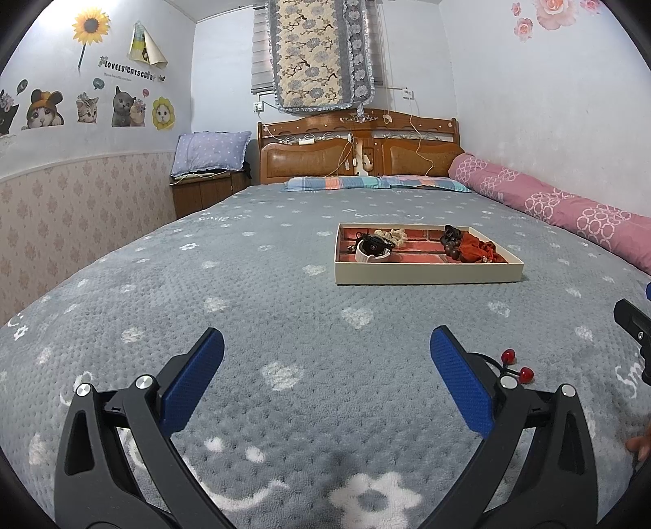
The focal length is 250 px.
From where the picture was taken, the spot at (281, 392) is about nineteen centimetres away.
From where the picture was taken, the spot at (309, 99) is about one hundred eighty-one centimetres away.
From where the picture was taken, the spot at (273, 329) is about twenty-seven centimetres away.
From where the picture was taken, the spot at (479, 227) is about sixty-seven centimetres away.
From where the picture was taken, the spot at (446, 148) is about one hundred eighty-five centimetres away.
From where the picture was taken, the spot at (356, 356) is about twenty-three centimetres away.
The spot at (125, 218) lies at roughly one hundred twenty-seven centimetres from the camera.
